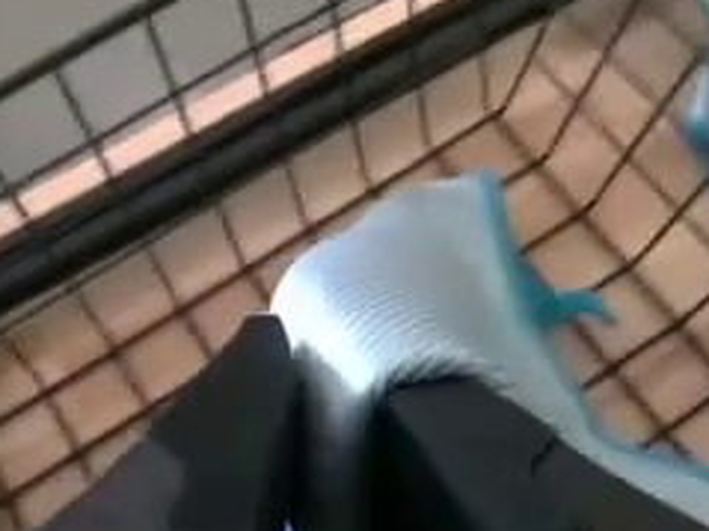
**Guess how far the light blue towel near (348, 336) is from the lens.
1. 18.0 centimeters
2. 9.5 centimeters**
2

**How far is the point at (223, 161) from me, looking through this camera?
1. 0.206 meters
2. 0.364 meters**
2

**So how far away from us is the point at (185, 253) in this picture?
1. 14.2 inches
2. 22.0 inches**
1

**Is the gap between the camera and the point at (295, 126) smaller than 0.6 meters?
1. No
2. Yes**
2

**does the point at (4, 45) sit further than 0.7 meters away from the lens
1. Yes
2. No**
1

